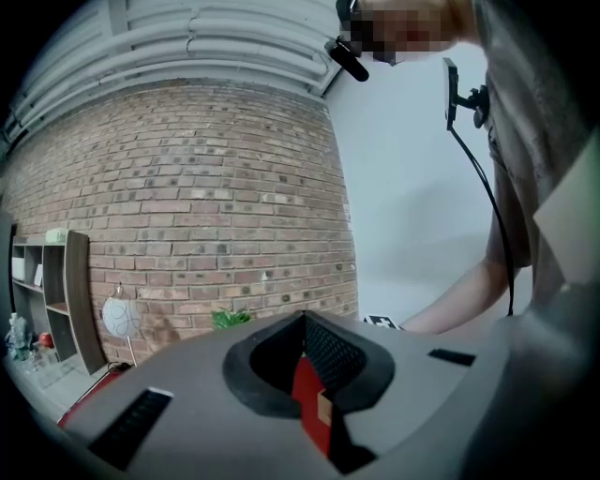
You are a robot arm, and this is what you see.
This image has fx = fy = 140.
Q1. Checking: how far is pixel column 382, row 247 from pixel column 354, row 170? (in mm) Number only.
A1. 508

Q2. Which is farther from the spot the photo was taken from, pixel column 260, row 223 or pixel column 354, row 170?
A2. pixel column 354, row 170

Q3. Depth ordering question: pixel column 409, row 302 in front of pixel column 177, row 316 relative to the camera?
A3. no

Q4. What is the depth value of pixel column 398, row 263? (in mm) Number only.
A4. 574

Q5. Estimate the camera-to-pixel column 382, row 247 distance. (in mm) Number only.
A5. 655

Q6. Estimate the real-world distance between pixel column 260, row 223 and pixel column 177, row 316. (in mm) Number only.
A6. 528

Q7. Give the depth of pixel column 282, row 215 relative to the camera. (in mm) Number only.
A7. 667

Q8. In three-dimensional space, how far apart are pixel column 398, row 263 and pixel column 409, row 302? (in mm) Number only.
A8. 183

